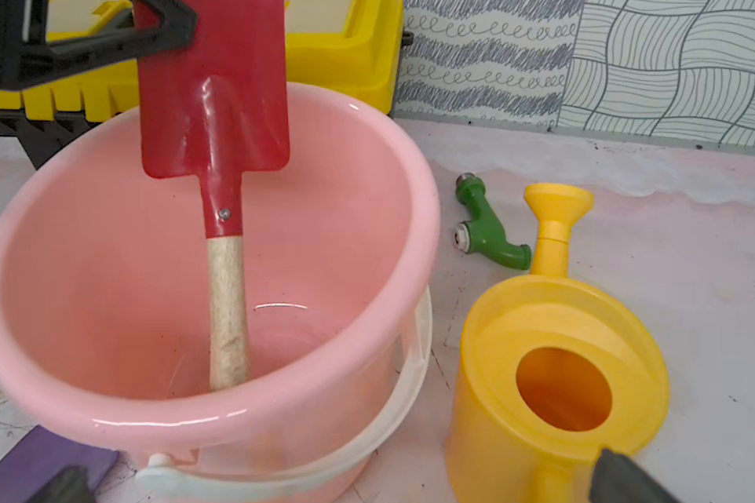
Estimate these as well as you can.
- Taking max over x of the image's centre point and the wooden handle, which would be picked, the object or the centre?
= the centre
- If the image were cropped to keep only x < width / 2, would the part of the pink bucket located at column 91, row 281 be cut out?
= no
